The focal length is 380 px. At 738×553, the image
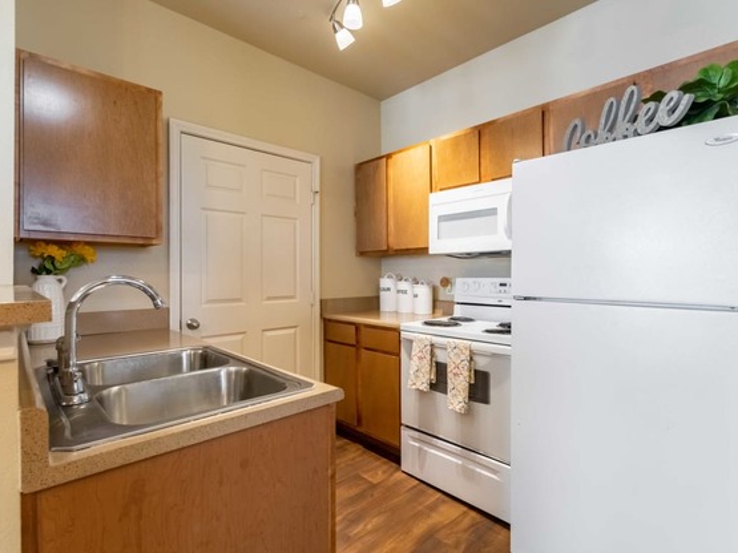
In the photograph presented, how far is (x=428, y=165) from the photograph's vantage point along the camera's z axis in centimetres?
258

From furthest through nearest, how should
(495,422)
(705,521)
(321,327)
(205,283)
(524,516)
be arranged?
(321,327)
(205,283)
(495,422)
(524,516)
(705,521)

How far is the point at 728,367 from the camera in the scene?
1.06 metres

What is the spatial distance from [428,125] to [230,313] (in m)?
2.05

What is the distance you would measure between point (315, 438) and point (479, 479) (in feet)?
4.13

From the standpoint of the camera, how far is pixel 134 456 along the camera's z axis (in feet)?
2.49

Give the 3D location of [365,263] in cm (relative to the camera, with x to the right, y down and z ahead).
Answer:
(-3, -11, 326)

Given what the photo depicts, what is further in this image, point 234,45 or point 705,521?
point 234,45

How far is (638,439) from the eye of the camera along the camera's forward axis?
1235 millimetres

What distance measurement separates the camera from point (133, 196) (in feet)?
6.07

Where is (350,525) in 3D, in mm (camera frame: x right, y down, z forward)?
(-88, 1199, 1823)

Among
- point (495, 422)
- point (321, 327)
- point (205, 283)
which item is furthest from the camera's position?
point (321, 327)

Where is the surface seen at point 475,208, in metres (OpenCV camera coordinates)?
(0.63, -0.41, 2.23)

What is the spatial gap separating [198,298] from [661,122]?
238 cm

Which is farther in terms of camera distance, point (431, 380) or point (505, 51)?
point (505, 51)

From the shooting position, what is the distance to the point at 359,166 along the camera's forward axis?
3126mm

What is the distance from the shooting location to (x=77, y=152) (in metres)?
1.70

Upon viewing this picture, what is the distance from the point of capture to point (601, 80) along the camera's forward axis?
211 centimetres

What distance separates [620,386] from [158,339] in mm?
1967

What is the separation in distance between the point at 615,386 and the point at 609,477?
33 cm

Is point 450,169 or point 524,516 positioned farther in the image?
point 450,169

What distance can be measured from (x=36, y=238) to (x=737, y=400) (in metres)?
2.56

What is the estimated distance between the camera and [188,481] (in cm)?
83
